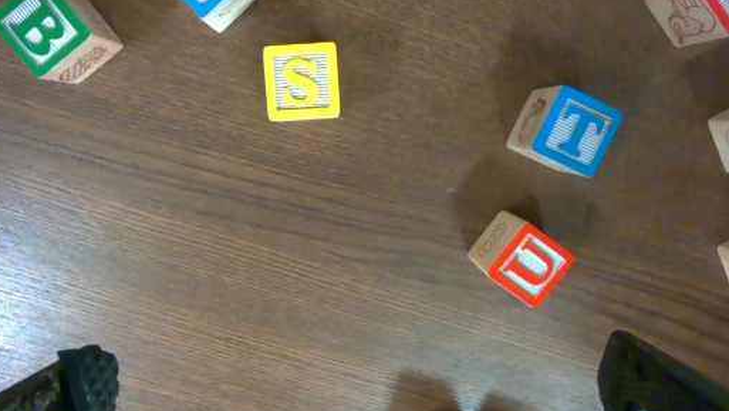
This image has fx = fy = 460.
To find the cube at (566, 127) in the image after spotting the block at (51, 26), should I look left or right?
right
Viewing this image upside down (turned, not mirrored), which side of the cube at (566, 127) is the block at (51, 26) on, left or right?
right
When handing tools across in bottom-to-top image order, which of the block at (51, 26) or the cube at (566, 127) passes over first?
the cube
